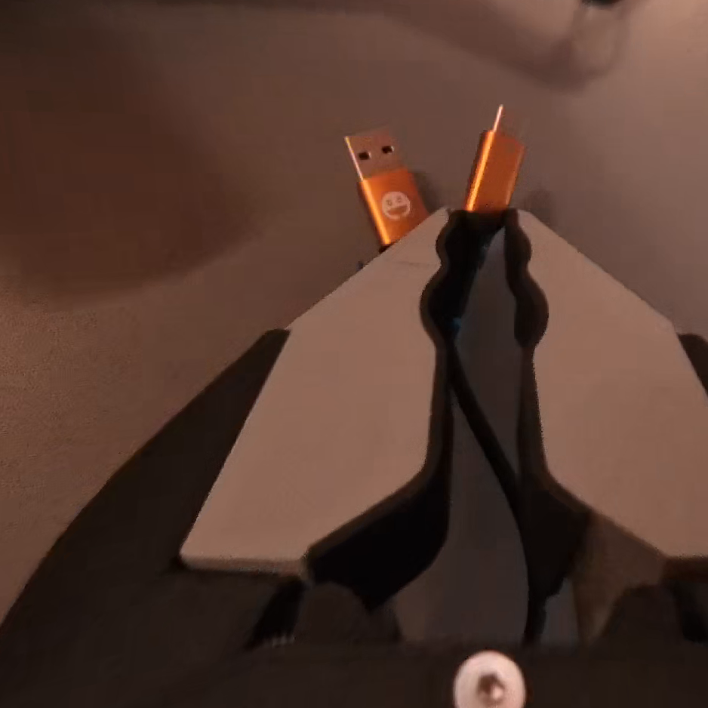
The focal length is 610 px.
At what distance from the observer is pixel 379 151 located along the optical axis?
0.15 meters

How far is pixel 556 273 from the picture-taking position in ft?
0.34

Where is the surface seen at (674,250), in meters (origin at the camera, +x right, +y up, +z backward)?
(0.110, 0.036, -0.188)

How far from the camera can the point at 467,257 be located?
14.6cm

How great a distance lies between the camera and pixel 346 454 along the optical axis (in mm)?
79

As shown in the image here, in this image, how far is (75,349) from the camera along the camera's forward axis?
0.522 ft

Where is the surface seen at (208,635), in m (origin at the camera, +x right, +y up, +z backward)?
(-0.012, -0.025, -0.065)

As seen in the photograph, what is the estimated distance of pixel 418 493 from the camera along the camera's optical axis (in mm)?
73

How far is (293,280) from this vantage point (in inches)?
6.59

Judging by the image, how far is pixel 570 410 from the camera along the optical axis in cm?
7.9

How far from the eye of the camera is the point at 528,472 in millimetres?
74
